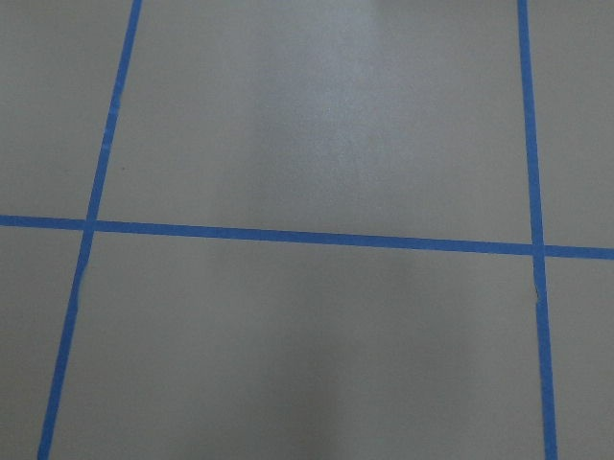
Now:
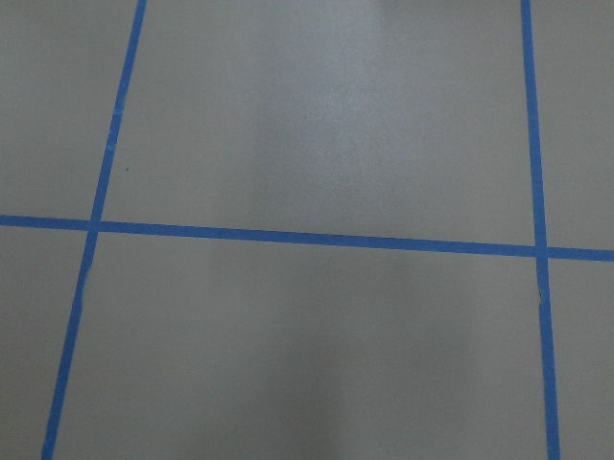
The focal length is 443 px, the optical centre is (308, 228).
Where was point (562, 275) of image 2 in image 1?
[559, 273]
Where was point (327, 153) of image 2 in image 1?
[324, 152]
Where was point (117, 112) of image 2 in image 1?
[113, 111]
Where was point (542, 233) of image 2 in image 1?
[539, 231]
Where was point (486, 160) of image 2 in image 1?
[483, 158]
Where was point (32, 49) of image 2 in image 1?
[27, 48]
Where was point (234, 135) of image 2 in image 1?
[230, 134]
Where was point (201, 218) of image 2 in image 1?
[198, 217]
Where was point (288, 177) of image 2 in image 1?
[284, 176]
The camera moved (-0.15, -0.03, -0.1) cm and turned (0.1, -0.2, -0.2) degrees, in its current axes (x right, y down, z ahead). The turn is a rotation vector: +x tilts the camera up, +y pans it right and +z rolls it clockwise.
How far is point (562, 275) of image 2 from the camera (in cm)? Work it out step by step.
Match in image 1: (559, 273)
Lens distortion: small
With the camera's turn undone = (559, 273) rotated by (-0.1, 0.2, 0.2) degrees = (561, 275)
Shift in x = 561 − 562 = -1 px, too small to triangulate
Depth by eye ≈ 38.2 cm
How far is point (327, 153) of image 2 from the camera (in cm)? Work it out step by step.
Match in image 1: (324, 152)
Lens distortion: small
With the camera's turn undone = (324, 152) rotated by (-0.1, 0.2, 0.2) degrees = (326, 153)
Shift in x = 326 − 327 = -1 px, too small to triangulate
Depth by eye ≈ 41.9 cm
